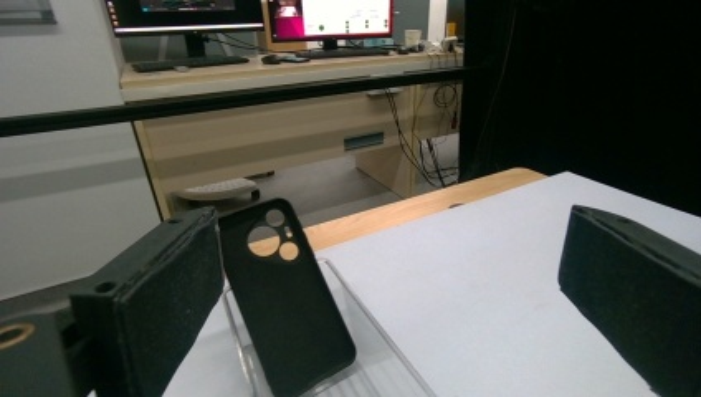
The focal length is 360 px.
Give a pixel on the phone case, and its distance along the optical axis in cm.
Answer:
(285, 311), 31.6 cm

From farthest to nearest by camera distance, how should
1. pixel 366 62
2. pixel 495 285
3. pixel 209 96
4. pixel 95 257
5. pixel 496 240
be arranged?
pixel 366 62
pixel 95 257
pixel 209 96
pixel 496 240
pixel 495 285

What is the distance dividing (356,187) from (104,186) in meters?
1.26

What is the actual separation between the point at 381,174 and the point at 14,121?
1644 mm

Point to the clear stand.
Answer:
(372, 339)

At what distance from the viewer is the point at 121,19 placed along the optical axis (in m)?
1.41

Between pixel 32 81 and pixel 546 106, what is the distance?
183.9cm

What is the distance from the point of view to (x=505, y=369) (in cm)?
31.5

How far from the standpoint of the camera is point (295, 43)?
1830mm

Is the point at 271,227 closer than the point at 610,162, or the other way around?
the point at 271,227

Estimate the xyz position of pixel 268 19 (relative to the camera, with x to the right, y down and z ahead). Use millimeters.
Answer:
(-386, -834, 1663)

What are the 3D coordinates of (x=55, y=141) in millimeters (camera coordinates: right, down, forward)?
(-942, -180, 1131)

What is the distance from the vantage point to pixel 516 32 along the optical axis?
1.38m

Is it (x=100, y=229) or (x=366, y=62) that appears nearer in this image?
(x=100, y=229)

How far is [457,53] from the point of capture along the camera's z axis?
5.769ft

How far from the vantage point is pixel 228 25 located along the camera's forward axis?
1.59m

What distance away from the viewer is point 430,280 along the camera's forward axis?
1.398 feet

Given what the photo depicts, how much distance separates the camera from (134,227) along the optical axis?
52.81 inches

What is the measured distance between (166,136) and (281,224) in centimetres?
116.4
